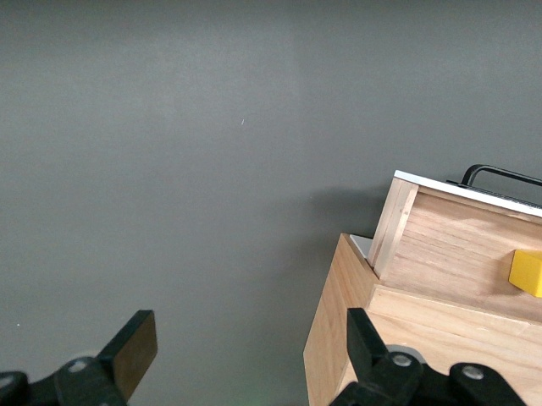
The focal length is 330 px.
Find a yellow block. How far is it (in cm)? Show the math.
Location: (526, 274)
Edges: (525, 250), (525, 291)
Apparent size = 291 - 250 = 41 px
Real size ~ 5.4 cm
Distance = focal length * real size / apparent size = 330 * 5.4 / 41 = 43.5 cm
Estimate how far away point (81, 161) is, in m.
0.555
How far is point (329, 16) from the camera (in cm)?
49.9
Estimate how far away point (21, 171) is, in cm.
55.9
